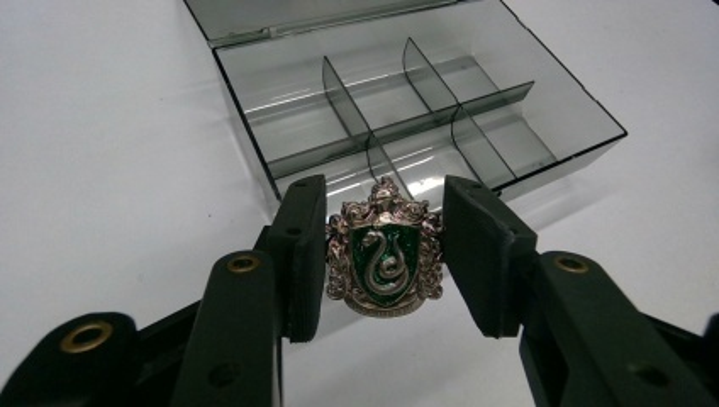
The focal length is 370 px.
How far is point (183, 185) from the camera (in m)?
0.190
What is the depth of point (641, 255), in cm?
21.1
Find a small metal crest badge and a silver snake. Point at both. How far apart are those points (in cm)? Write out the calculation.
Small metal crest badge: at (385, 229), depth ≈ 9.2 cm
Silver snake: at (392, 267), depth ≈ 9.3 cm
Offset across the image ≈ 1.0 cm
Depth offset = 9.3 − 9.2 = 0.1 cm
Distance = √(offset across the image² + depth offset²) = √(1.0² + 0.1²) = 1.0 cm
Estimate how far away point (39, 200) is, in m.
0.176
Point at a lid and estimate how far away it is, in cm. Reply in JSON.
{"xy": [236, 21], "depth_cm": 20.9}
